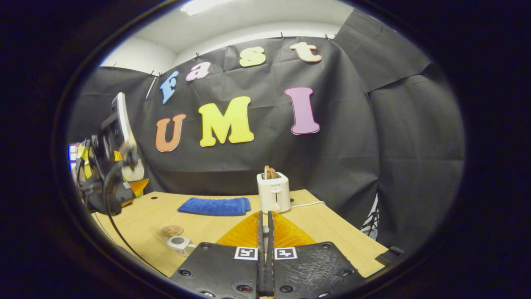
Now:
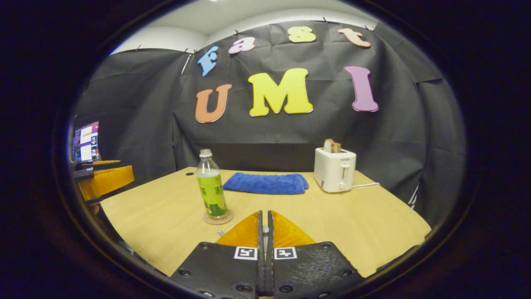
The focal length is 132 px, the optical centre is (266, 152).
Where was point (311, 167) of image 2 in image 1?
[257, 190]
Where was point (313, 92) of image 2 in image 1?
[254, 120]
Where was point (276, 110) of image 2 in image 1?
[222, 140]
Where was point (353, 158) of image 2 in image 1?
[284, 183]
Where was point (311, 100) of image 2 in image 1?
[252, 129]
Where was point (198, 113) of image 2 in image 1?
[158, 142]
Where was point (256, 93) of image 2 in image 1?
[204, 124]
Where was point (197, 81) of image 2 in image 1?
[158, 108]
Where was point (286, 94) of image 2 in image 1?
[229, 124]
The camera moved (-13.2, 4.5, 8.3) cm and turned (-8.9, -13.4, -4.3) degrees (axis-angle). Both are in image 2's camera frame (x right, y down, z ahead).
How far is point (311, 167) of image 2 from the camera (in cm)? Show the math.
Match in image 1: (257, 190)
Lens distortion: too large to triangulate
Depth ≈ 68.4 cm
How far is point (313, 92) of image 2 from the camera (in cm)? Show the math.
Match in image 1: (254, 120)
Lens distortion: too large to triangulate
Depth ≈ 61.4 cm
